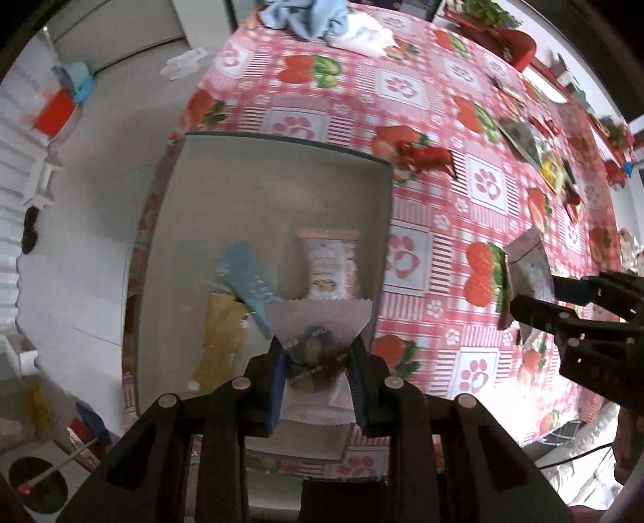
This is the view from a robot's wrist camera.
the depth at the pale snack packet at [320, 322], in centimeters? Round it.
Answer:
Approx. 10 centimeters
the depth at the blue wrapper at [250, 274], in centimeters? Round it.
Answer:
Approx. 22 centimeters
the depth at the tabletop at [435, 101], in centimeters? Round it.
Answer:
Approx. 27 centimeters
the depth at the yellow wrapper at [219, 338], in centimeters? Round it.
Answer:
Approx. 21 centimeters
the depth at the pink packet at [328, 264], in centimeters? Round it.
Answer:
Approx. 22 centimeters
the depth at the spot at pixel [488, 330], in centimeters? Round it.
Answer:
Approx. 25 centimeters
